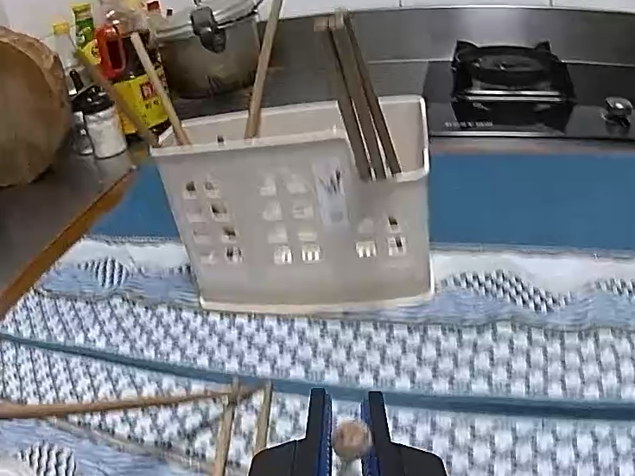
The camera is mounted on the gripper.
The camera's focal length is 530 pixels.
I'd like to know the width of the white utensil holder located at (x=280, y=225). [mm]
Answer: Measured across, the white utensil holder located at (x=280, y=225) comes to 187 mm.
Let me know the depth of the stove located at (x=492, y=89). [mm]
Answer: The camera is separated from the stove located at (x=492, y=89) by 829 mm.
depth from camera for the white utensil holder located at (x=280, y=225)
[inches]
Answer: The depth of the white utensil holder located at (x=280, y=225) is 14.8 in.
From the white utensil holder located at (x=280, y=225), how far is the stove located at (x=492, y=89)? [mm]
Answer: In the real scene, the white utensil holder located at (x=280, y=225) and the stove located at (x=492, y=89) are separated by 609 mm, point to point.
